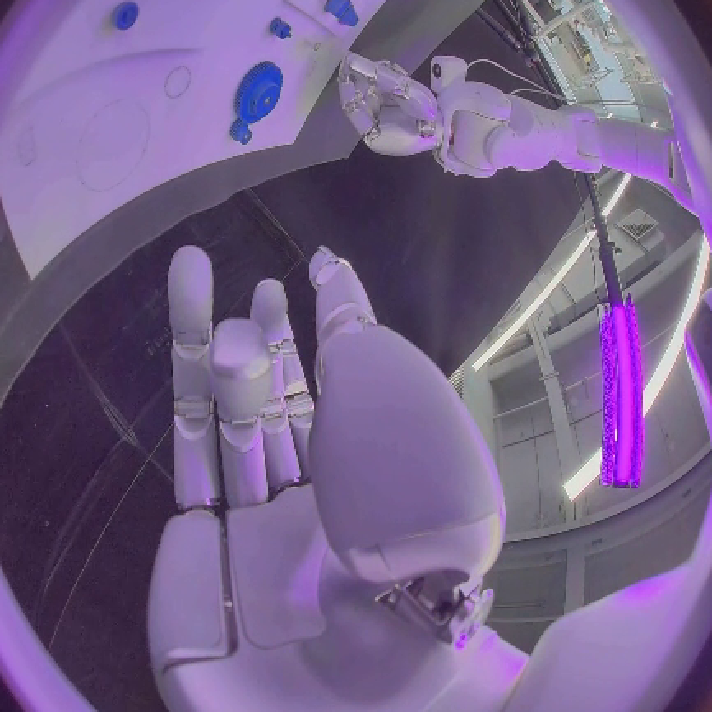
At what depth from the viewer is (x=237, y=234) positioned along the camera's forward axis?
0.76m

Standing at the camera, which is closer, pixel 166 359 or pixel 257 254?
pixel 166 359

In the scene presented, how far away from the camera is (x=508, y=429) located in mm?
2364

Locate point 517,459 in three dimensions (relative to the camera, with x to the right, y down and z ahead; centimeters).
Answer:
(185.7, 95.0, 208.7)

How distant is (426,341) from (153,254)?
4.035 feet

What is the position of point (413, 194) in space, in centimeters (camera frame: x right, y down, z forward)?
(23.5, -51.0, 78.3)

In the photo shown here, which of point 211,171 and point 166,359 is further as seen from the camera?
point 166,359

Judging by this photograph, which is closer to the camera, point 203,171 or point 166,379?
point 203,171

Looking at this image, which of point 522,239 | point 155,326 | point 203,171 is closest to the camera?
point 203,171

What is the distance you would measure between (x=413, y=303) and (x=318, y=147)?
729 millimetres

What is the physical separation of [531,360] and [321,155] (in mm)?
3294

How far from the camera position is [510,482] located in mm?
1991

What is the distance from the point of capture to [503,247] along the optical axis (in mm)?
829

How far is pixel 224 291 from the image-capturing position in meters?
0.70

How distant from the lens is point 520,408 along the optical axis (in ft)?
7.67

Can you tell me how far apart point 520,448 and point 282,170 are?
2.96m

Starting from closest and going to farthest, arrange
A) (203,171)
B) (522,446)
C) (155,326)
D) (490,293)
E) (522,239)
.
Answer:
(203,171), (155,326), (522,239), (490,293), (522,446)

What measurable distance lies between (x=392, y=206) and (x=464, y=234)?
0.32 meters

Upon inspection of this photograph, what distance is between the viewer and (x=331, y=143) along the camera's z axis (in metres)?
0.48

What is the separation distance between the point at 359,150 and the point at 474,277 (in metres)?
0.66

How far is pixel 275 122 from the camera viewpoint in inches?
9.19

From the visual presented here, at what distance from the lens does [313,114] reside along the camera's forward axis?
293 millimetres

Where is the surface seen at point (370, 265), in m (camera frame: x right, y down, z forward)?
(0.068, -0.323, 0.962)
